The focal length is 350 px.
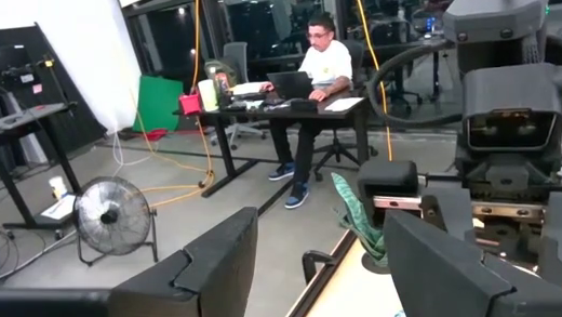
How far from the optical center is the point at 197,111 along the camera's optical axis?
2.68 meters

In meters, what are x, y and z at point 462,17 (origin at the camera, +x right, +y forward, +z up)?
(0.119, 0.226, 0.092)

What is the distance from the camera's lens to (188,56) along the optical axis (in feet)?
14.88

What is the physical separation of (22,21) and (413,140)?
4610mm

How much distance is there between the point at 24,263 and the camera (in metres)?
2.59

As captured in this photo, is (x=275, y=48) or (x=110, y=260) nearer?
(x=110, y=260)

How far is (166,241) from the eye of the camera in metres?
2.57

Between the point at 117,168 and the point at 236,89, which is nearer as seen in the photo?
the point at 236,89

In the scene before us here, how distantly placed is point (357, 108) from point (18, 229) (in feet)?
10.02

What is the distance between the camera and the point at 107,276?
2.30m

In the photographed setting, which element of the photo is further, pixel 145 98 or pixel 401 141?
pixel 145 98

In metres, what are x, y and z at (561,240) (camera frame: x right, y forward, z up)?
(0.162, 0.196, -0.047)

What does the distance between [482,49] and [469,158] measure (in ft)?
0.24

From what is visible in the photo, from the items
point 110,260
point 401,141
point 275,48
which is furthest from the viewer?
point 275,48

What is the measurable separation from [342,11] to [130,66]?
10.095 ft

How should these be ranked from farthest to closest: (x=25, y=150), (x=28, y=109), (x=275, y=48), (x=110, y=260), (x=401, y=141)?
(x=25, y=150)
(x=275, y=48)
(x=401, y=141)
(x=28, y=109)
(x=110, y=260)

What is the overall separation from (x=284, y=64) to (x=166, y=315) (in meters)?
3.93

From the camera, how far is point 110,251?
233.6 cm

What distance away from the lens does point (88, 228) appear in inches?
90.60

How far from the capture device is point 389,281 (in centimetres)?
63.6

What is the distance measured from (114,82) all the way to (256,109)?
3.21 metres

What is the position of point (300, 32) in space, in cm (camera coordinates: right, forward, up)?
(21.7, 376.4, 134.8)

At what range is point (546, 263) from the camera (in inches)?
7.65
